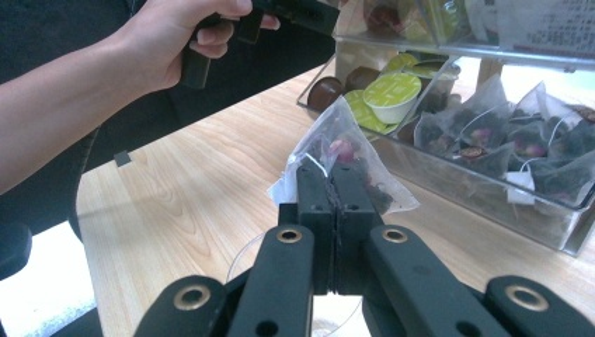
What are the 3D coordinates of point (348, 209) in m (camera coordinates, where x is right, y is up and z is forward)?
(0.013, -0.011, 0.077)

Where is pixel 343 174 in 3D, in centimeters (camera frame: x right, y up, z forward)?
(1.5, -0.2, 9.8)

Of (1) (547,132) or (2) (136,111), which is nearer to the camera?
(1) (547,132)

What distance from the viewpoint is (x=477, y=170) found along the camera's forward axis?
0.683ft

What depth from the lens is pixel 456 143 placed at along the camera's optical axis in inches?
9.06

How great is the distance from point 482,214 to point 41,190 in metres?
1.330

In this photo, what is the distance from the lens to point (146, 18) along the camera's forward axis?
0.231 m

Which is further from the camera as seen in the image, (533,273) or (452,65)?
(452,65)

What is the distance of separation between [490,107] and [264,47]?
3.741ft

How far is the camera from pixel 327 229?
79 millimetres

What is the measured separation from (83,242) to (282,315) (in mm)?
375

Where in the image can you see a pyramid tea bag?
(344, 150)

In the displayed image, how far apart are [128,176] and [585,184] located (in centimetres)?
48.3

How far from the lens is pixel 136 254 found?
30.6 cm

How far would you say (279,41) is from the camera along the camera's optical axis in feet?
4.172

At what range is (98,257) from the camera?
1.024 feet

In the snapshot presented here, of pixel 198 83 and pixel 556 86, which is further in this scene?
pixel 198 83

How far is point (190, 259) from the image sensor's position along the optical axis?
0.288 m
